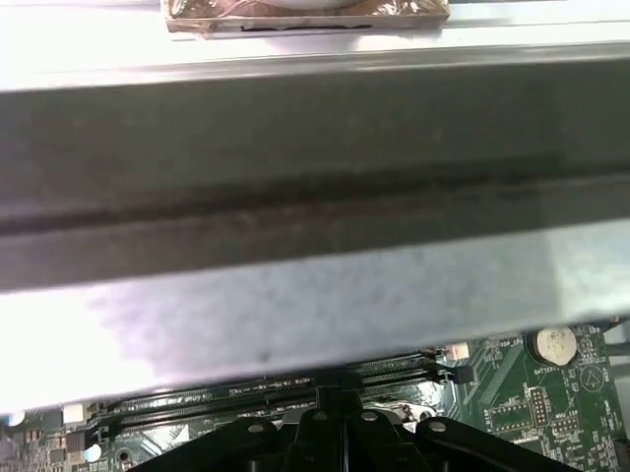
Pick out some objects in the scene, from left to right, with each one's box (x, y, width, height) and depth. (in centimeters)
1. green circuit board: [0, 324, 625, 148], 18.1 cm
2. grey metal bar: [0, 1, 630, 89], 20.0 cm

